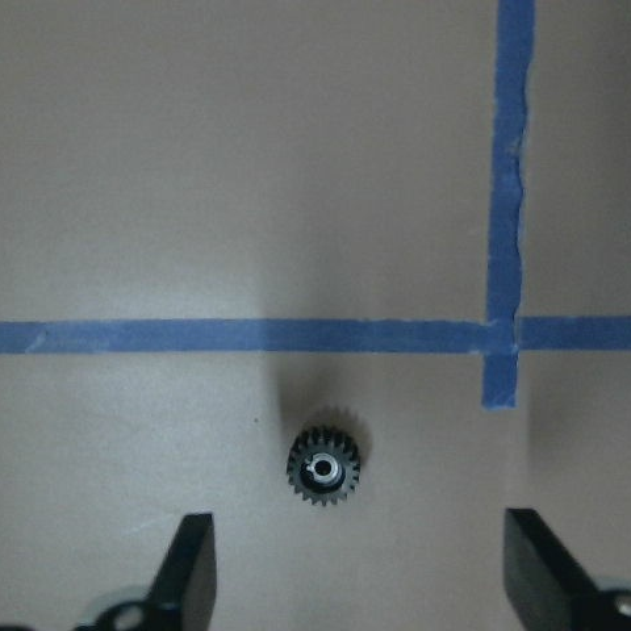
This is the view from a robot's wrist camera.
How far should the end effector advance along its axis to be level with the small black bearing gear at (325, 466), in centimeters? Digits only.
2.3
